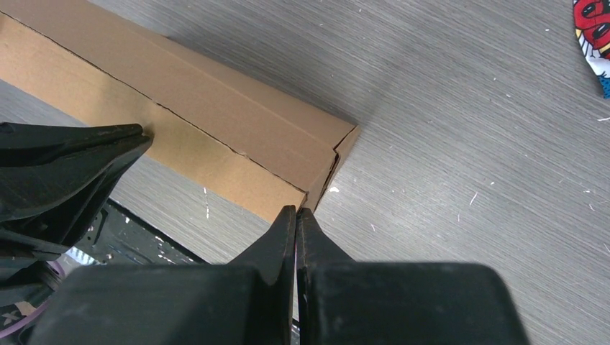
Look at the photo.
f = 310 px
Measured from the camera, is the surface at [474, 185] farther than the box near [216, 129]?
yes
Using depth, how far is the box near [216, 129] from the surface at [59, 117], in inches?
15.6 in
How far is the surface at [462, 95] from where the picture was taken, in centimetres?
31.8 cm
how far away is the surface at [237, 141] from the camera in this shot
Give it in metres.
0.191 m
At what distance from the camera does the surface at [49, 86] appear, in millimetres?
210 mm
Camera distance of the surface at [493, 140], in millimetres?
321 mm
